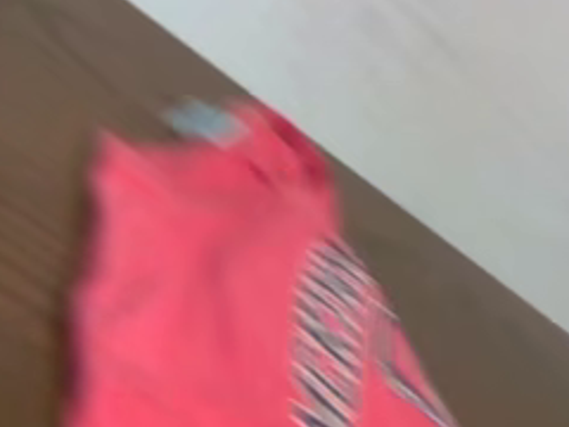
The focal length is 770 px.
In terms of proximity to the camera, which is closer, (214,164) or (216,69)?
(214,164)

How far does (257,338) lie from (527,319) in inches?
19.90

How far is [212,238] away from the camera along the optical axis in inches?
16.94

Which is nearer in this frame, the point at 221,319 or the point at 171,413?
the point at 171,413

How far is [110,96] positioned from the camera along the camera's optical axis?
0.49 metres

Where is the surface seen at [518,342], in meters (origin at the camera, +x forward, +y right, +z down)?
(0.756, 0.234, 0.129)

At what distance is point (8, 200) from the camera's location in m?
0.36

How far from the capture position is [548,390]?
0.73 metres

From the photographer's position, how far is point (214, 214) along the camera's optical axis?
1.457 feet

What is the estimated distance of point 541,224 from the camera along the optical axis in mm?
782

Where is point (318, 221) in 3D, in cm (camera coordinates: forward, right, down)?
(51.0, 2.4, 0.5)

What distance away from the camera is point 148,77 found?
0.54 meters

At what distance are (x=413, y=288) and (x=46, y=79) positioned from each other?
13.64 inches

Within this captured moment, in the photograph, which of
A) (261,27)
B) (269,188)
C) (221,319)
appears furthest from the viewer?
(261,27)

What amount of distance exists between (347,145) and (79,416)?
441 millimetres

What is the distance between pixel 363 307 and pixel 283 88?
0.784ft

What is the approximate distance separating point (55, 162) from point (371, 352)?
0.21m

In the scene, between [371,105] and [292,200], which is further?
[371,105]

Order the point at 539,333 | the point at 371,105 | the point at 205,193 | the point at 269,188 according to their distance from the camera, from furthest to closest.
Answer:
the point at 539,333 → the point at 371,105 → the point at 269,188 → the point at 205,193

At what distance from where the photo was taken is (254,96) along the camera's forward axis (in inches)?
25.72

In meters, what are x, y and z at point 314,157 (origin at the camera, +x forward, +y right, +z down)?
(0.575, 0.023, -0.041)

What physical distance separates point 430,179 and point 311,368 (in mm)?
358

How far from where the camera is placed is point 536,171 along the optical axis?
737 millimetres
